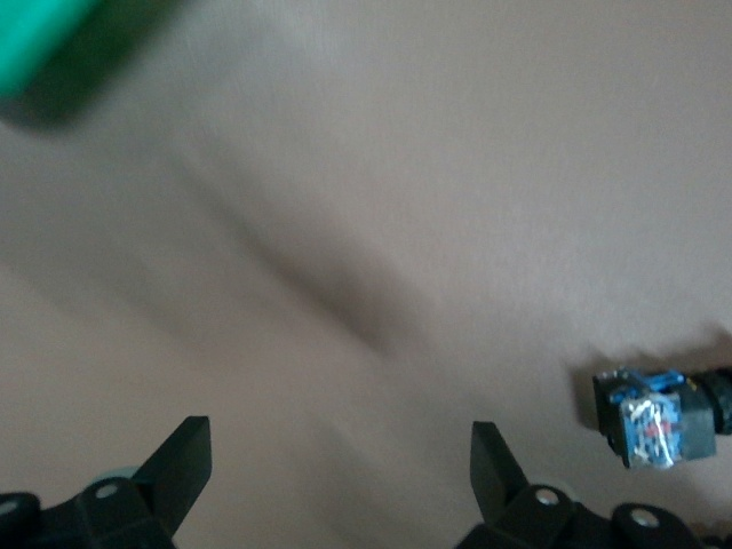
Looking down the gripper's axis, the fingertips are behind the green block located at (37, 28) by 1 centimeter.
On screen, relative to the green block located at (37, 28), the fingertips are lower.
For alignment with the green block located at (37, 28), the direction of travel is left.
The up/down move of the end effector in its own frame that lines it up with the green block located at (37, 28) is 15.3 cm up.
